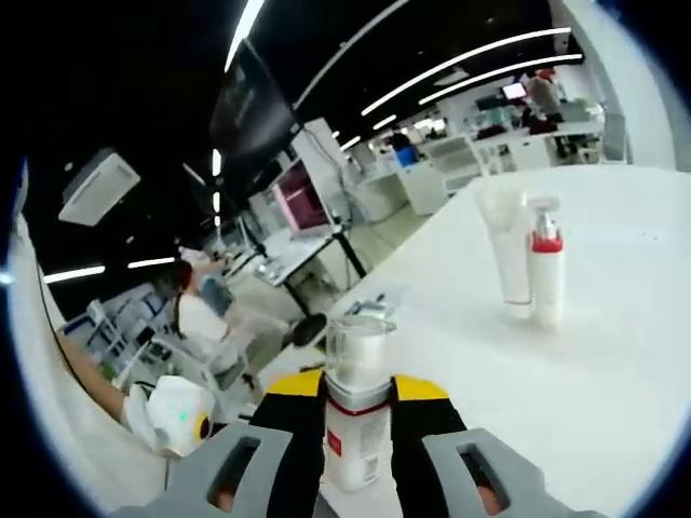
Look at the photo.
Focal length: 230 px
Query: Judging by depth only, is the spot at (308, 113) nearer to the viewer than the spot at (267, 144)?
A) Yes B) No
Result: B
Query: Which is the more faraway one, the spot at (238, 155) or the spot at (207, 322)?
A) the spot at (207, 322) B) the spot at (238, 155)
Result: A
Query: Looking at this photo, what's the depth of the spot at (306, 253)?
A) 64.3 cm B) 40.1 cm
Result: A
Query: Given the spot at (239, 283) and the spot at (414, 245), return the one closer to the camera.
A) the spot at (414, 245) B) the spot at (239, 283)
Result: A
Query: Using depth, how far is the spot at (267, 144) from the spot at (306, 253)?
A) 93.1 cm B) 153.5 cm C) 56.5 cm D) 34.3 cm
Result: D
